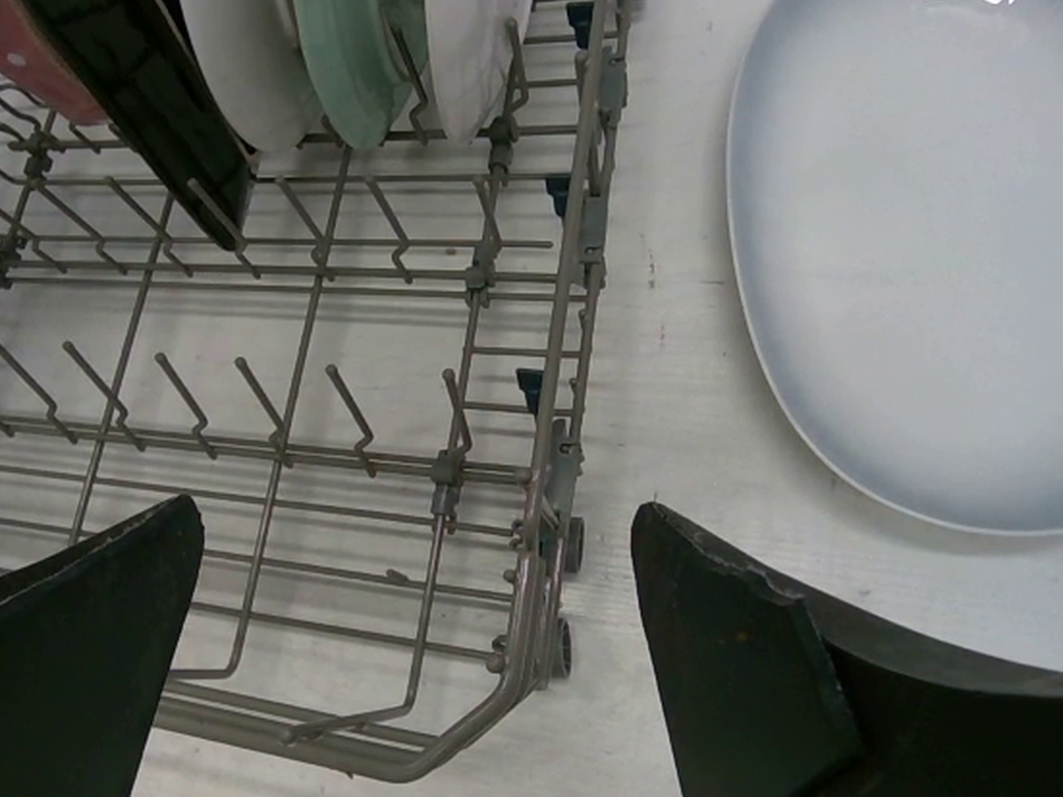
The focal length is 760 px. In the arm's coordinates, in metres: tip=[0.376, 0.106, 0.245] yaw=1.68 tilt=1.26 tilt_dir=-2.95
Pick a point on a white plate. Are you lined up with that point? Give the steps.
White plate: pixel (255, 68)
Going straight down, the gripper lands at: (554, 637)
Error right in the picture ≈ -0.100 m
Error up in the picture ≈ 0.226 m
Picture right, in the arm's axes = (cos(yaw), sin(yaw)) = (cos(1.68), sin(1.68)) = (-0.109, 0.994)
Picture up, in the arm's axes = (-sin(yaw), cos(yaw)) = (-0.994, -0.109)
Move = error right × picture right + error up × picture up = -0.100 × (-0.109, 0.994) + 0.226 × (-0.994, -0.109) = (-0.214, -0.124) m
Target = tip + move = (0.376, 0.106) + (-0.214, -0.124) = (0.162, -0.018) m
Distance to move = √((-0.214)² + (-0.124)²) = 0.247 m
Lined up (within 0.02 m)? 0.247 ≥ 0.02, so no
